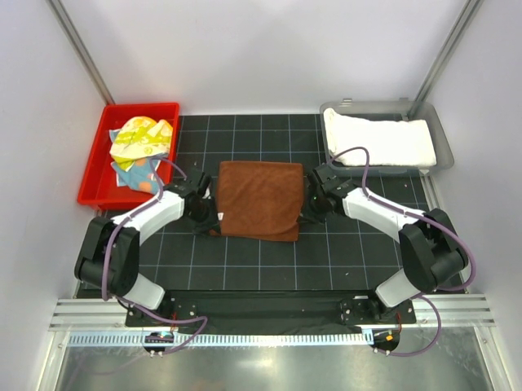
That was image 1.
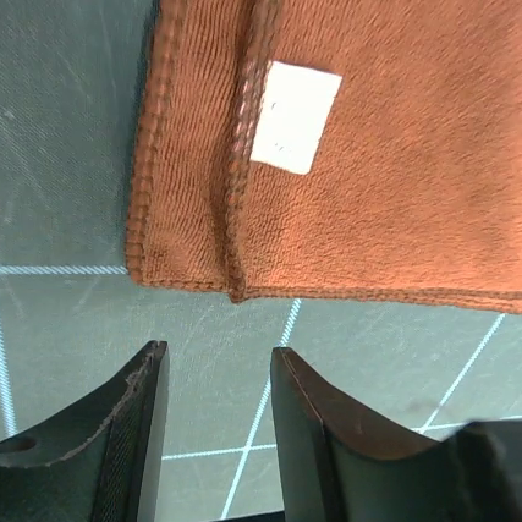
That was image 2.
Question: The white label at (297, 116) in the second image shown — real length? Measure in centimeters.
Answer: Around 2.6 centimetres

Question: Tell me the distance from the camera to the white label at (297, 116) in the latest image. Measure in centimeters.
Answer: Around 12.3 centimetres

